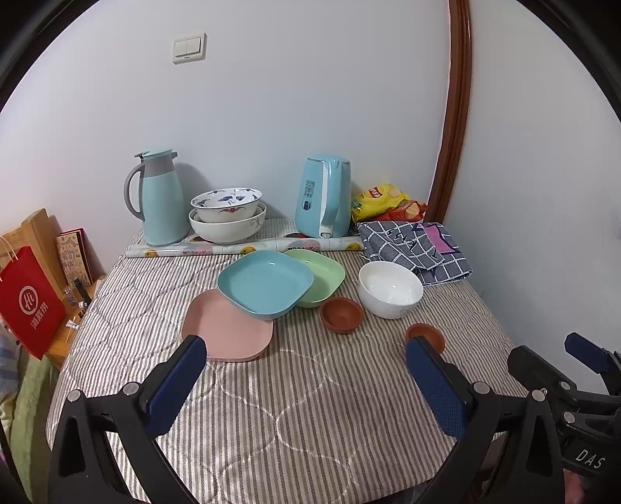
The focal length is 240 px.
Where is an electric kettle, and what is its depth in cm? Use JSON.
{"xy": [324, 198], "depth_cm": 52.9}
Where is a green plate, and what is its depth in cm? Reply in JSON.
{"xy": [328, 271], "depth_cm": 48.5}
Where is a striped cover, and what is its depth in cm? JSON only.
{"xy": [326, 419], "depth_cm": 26.1}
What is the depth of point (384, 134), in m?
0.60
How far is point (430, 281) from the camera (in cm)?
50.2
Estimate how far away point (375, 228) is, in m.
0.54
